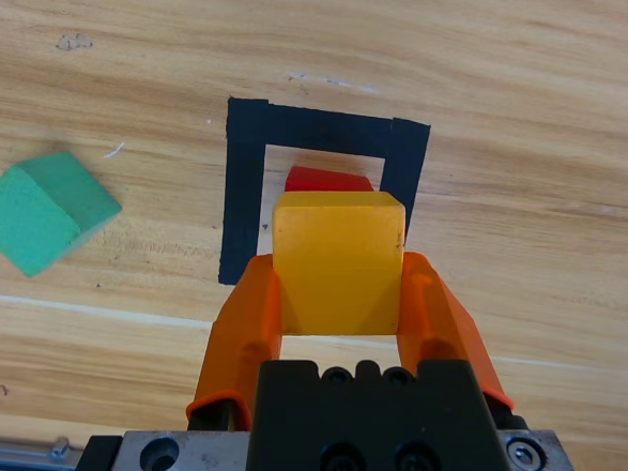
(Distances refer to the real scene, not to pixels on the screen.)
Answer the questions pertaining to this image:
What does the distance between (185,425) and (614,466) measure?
0.981 feet

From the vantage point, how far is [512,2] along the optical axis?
19.3cm

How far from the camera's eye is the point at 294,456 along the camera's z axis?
0.064 m

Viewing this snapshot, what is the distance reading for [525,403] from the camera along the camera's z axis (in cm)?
26.8

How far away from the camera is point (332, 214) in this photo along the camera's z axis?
12.6 cm

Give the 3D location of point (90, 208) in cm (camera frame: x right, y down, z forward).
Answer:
(-11.1, -1.3, 20.8)

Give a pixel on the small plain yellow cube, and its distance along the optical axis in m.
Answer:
[338, 260], 0.130 m

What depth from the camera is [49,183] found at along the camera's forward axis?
19.4 cm

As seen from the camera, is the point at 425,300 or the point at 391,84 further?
the point at 391,84

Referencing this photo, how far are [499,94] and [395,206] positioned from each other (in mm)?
121

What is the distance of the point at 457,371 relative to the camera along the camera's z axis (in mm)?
79

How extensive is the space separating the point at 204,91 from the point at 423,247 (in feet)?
0.464

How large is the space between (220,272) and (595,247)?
0.698 feet

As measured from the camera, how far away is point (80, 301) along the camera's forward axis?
25.1 cm

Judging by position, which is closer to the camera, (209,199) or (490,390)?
(490,390)

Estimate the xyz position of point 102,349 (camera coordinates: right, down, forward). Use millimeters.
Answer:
(-133, 72, 262)

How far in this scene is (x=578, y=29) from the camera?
196 mm

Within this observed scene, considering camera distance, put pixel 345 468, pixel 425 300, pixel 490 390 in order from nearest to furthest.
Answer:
pixel 345 468, pixel 490 390, pixel 425 300
